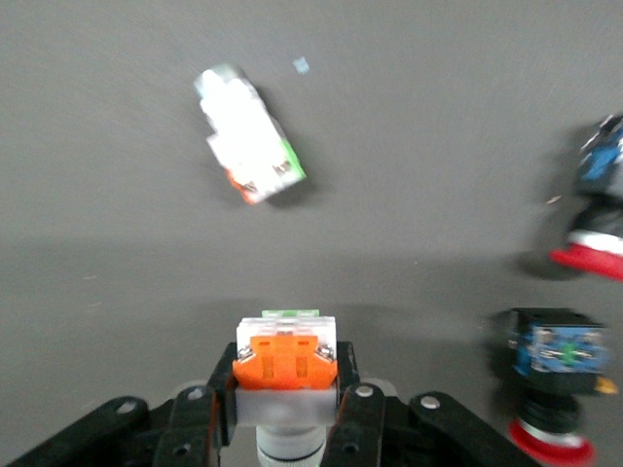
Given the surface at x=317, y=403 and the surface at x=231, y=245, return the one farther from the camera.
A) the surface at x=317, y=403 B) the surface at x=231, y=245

B

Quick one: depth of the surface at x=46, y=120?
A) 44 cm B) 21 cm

B

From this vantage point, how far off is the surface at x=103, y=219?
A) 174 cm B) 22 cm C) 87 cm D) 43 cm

B

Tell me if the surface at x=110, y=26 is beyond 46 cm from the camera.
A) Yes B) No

B

